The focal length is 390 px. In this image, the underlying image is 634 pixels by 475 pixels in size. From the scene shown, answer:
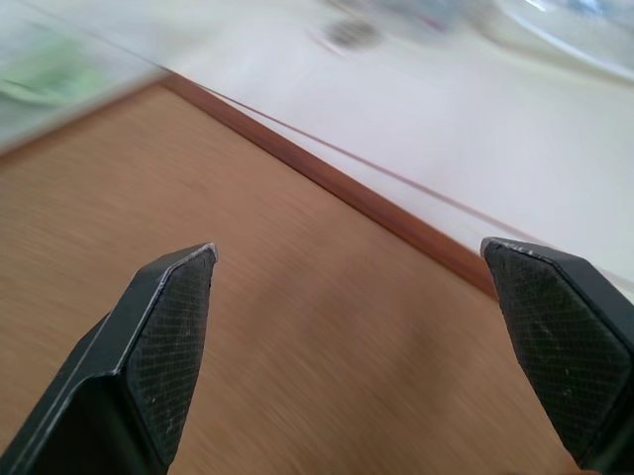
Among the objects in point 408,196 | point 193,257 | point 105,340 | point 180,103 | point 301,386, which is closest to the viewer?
point 105,340

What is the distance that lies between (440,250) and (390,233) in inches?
1.18

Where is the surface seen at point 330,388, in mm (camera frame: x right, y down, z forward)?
(8, 64, 165)

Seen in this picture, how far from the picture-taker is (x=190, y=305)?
82 mm

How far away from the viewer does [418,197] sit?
0.25 meters

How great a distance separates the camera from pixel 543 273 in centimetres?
7.7

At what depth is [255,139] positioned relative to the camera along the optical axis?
288 millimetres

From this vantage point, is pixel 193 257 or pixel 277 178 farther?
pixel 277 178

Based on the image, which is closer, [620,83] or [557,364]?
[557,364]

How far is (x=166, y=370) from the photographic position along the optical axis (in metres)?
0.07

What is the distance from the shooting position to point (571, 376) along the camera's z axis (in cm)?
6.8

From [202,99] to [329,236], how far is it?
0.591ft

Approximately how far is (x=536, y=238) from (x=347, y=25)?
0.32 metres

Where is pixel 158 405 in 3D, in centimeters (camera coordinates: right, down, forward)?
(-2.6, 2.8, 6.5)

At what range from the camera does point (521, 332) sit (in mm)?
85

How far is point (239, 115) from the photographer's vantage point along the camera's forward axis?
0.31m

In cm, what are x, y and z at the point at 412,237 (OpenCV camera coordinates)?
(5.8, 0.0, 22.6)

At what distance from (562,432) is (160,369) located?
0.07 metres

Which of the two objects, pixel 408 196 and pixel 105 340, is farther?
pixel 408 196

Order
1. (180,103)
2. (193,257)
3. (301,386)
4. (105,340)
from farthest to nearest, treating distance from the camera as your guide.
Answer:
1. (180,103)
2. (301,386)
3. (193,257)
4. (105,340)

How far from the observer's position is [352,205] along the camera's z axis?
243 millimetres

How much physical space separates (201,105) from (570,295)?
31.0 centimetres
